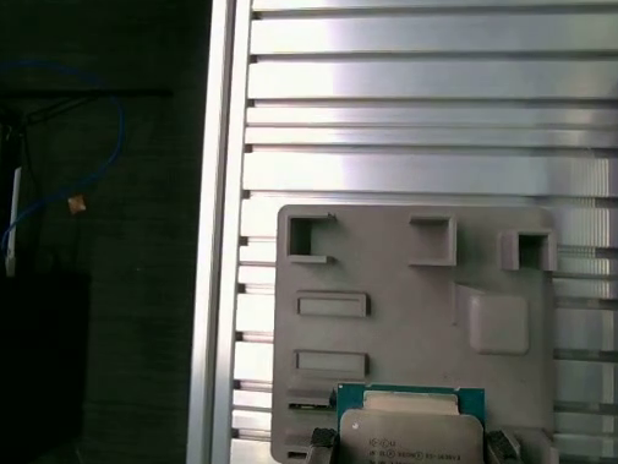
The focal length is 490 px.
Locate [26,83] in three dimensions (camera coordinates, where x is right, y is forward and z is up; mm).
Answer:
(-805, 1397, 423)

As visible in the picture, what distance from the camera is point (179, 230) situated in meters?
1.29

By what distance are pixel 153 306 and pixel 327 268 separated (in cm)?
100.5

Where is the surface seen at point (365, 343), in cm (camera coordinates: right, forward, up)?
(4.5, 38.5, -8.8)

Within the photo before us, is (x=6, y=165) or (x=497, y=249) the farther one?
(x=6, y=165)

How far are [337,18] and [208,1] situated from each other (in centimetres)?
105.2

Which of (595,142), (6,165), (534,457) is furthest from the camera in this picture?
(6,165)

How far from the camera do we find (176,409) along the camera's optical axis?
49.59 inches

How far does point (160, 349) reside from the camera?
1.28 metres

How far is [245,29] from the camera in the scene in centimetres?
42.3

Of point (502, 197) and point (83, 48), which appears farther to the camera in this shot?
point (83, 48)

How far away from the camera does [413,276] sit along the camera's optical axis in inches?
15.02

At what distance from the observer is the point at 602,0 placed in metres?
0.37

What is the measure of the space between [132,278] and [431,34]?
3.650 ft

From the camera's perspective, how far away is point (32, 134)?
4.537 feet

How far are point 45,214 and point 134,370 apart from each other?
49.4cm

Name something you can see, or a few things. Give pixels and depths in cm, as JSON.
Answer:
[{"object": "grey tray", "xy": [419, 287], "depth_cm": 38.1}, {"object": "cpu", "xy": [413, 446], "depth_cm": 12.7}]

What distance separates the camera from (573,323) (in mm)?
366
